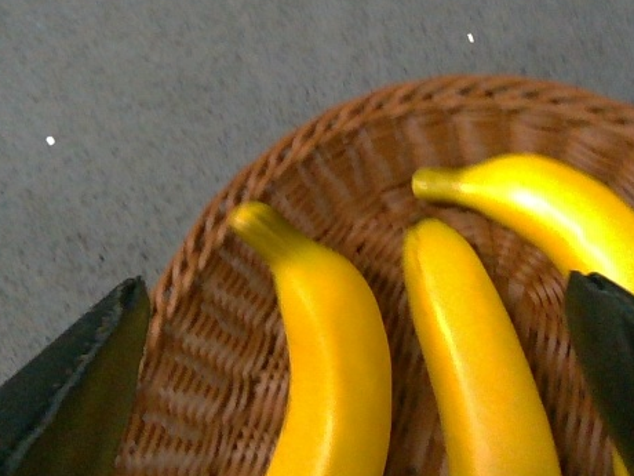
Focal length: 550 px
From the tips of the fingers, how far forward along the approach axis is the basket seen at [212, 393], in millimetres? around 82 mm
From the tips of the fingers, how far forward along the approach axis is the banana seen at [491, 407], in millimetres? around 47 mm
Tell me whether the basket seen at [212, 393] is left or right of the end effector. left
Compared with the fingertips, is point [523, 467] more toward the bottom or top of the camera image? bottom
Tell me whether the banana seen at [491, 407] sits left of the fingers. no
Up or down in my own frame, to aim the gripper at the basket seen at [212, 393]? down
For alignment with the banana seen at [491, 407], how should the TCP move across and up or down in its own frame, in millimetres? 60 mm right, 98 mm down
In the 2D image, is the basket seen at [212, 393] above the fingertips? no
